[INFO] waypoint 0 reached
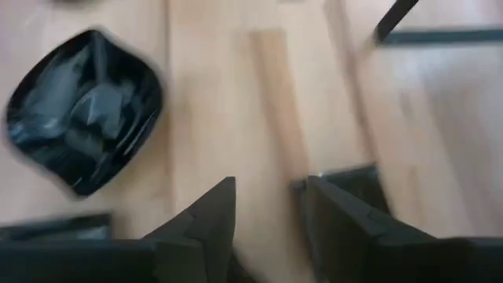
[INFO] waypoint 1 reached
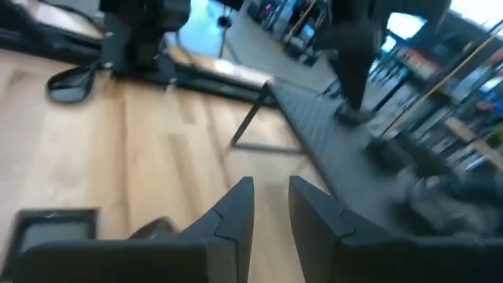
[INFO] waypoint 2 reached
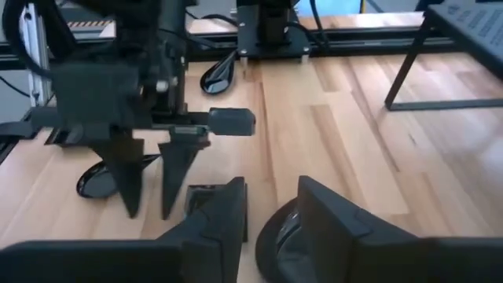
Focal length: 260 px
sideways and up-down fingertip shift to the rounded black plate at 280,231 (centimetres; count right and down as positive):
+2, +10
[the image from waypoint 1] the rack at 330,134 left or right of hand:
right
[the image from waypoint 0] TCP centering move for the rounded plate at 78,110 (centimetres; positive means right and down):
-11, -2
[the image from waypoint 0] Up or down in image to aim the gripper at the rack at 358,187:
down
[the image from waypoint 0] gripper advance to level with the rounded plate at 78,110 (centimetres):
5
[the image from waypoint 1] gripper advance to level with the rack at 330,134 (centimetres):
25
